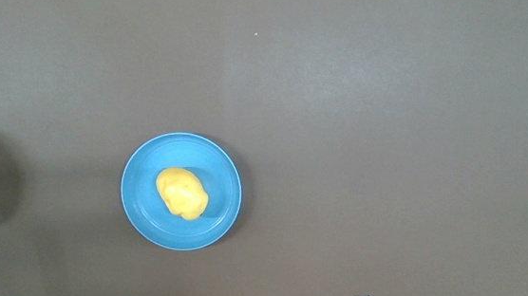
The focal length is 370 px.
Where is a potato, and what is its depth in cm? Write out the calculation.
Location: (181, 193)
Endpoints: (167, 168), (198, 217)
Apparent span = √((198 - 167)² + (217 - 168)²) = 58 px
Actual span ≈ 9.2 cm
Depth = focal length × actual span / apparent span = 370 × 9.2 / 58 = 58.7 cm
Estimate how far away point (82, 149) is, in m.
0.613
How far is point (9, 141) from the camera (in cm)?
61.1
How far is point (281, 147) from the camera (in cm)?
61.2
